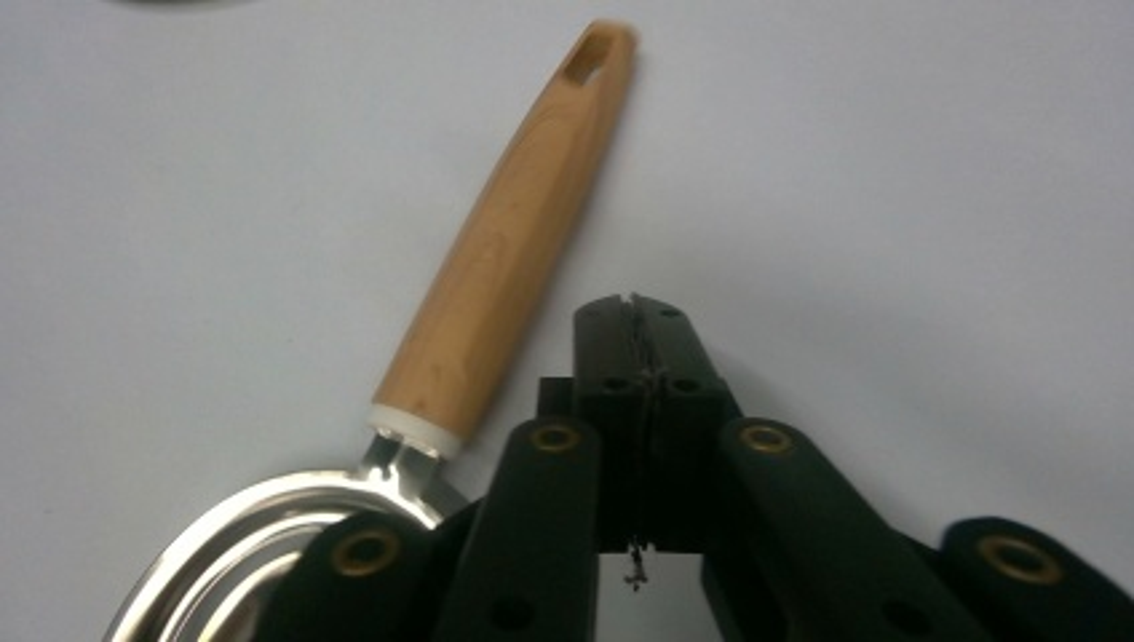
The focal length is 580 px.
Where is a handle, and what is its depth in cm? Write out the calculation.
Pixel: (469, 322)
Opposite edges: (472, 212), (557, 256)
Size in pixels = √((557 − 472)² + (256 − 212)²) = 96 px
Physical size ≈ 2.1 cm
Depth = focal length × physical size ÷ size in pixels = 580 × 2.1 ÷ 96 = 12.7 cm
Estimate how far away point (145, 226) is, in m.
0.16
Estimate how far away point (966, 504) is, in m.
0.11
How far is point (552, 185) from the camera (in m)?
0.13
